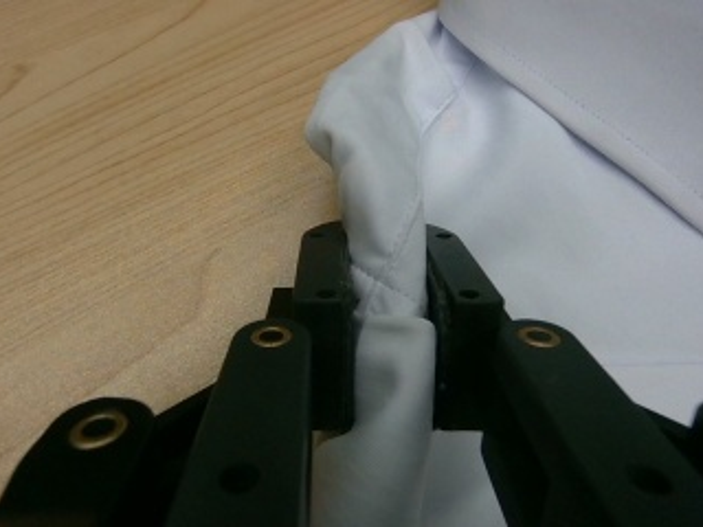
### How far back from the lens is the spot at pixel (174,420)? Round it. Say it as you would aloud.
three inches

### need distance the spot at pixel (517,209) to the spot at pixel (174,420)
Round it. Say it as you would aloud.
three inches

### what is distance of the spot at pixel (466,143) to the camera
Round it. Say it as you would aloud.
five inches

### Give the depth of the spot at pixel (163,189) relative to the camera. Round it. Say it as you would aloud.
five inches

